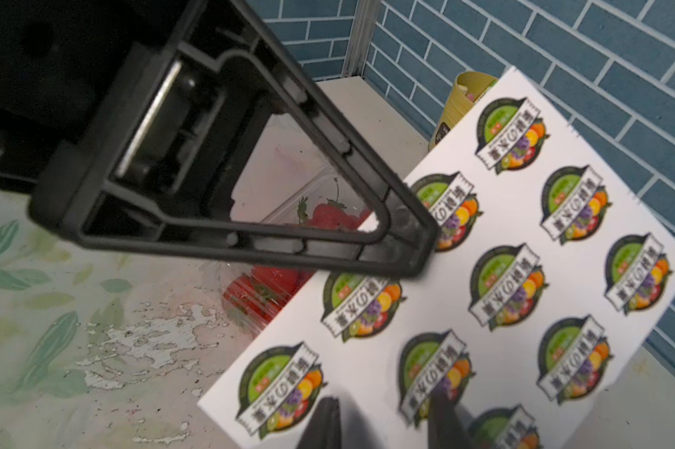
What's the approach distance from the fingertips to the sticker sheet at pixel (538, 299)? About 0.8 in.
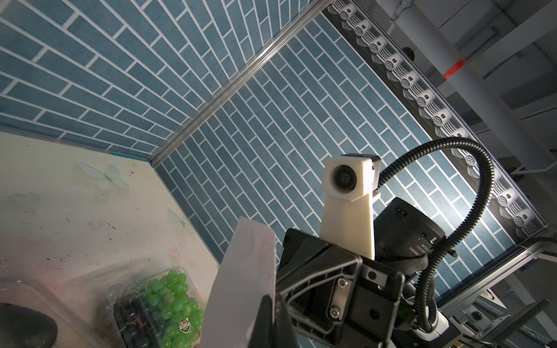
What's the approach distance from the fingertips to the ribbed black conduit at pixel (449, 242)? About 3.1 in.
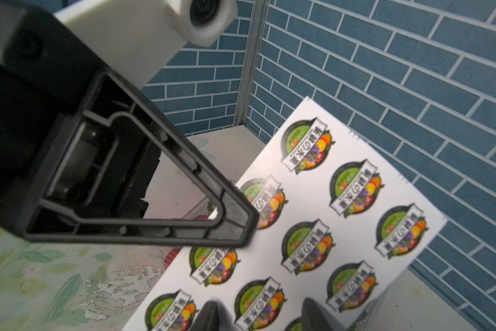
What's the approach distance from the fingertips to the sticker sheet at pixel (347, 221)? About 0.7 in.
